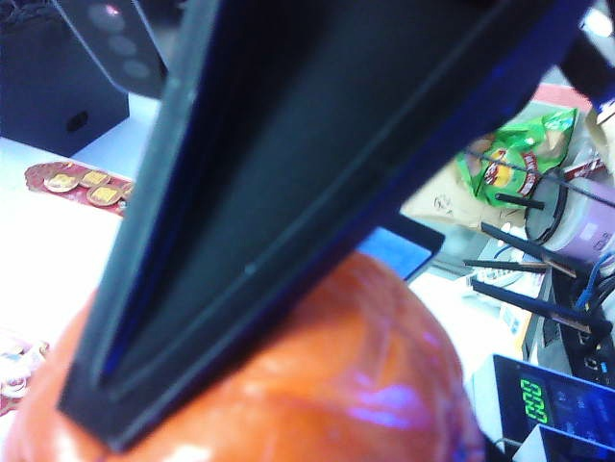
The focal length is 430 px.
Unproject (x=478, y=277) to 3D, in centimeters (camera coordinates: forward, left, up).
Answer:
(94.6, -35.1, -9.8)

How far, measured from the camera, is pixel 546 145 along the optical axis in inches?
30.40

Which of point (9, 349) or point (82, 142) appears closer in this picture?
point (9, 349)

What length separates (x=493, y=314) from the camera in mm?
957

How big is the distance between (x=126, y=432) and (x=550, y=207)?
0.79 meters

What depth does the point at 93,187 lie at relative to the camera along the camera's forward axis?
101.9 centimetres

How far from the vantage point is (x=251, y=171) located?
0.06 meters

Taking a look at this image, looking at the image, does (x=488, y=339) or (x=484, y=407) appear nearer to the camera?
(x=484, y=407)

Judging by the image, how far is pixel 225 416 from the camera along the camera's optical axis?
0.162 ft

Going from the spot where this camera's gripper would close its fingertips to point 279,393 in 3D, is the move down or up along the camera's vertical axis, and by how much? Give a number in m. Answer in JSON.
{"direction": "up", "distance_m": 0.019}

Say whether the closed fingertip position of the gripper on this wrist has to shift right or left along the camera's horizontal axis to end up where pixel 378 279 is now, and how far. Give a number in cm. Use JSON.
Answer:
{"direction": "right", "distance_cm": 1.9}

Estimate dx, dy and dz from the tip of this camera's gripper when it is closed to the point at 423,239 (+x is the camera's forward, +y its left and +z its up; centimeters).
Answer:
(3.7, -4.2, 3.6)

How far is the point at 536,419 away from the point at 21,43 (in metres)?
1.40

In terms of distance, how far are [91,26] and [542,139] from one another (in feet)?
2.61

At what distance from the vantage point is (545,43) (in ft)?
0.18

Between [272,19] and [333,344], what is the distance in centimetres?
4.4

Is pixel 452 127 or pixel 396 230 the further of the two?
pixel 396 230

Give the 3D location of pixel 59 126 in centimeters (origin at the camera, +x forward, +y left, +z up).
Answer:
(131.2, 76.8, 31.6)

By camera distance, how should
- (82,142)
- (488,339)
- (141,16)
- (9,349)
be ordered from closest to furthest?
1. (141,16)
2. (9,349)
3. (488,339)
4. (82,142)

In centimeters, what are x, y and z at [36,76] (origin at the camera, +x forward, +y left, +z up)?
(120.6, 77.2, 42.9)

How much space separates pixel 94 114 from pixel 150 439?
1606 millimetres

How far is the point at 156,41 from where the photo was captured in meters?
0.13

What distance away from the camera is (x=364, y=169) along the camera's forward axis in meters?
0.05

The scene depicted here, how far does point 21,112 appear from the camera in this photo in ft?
3.90

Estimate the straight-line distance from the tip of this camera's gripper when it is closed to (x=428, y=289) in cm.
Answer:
92.6

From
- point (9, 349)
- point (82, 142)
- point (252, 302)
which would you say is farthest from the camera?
point (82, 142)
